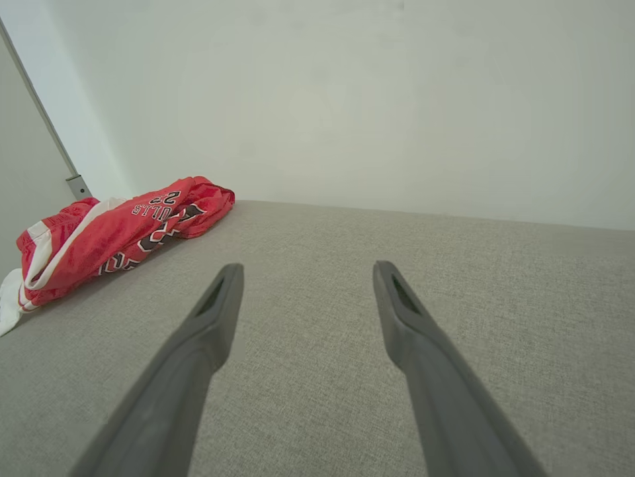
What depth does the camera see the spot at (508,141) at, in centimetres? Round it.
45 centimetres.
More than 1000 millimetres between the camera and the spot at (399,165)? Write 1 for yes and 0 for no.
0
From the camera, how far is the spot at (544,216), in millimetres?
474 millimetres.
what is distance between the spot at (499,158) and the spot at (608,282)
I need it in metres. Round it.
0.28 metres.
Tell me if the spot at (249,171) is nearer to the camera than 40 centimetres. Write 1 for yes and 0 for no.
0
